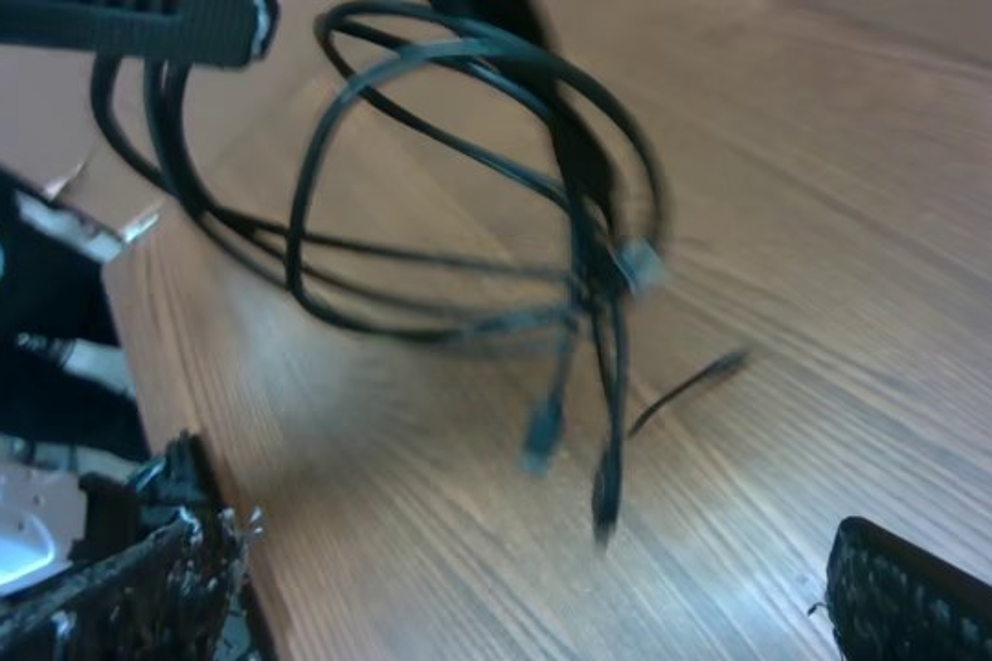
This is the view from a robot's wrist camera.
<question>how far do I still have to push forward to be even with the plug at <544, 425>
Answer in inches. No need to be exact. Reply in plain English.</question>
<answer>The approach depth from the fingertips to the plug at <544, 425> is about 13 inches.</answer>
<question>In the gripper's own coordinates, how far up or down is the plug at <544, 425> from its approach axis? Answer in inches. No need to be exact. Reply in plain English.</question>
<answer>The up/down offset of the plug at <544, 425> from the tool axis, in the gripper's own frame, is 8 inches down.</answer>
